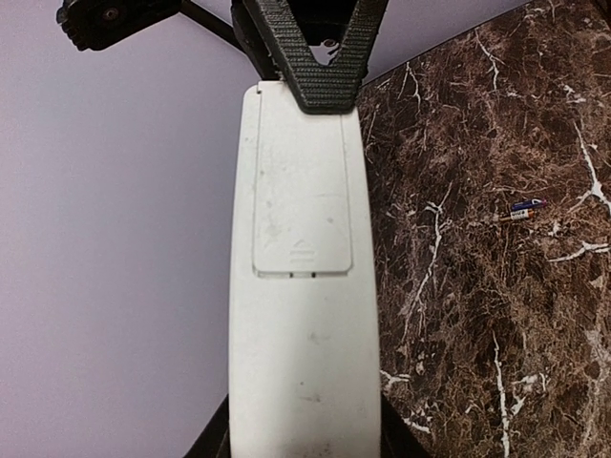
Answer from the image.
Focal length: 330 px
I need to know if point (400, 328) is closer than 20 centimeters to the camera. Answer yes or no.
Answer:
No
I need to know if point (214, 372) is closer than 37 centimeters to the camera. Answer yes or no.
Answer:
No
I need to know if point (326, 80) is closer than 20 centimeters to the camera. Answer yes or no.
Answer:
Yes
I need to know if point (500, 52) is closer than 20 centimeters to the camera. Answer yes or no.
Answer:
No
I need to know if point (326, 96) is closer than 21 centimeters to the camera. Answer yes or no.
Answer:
Yes
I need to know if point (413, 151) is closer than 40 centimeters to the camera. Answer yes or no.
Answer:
No
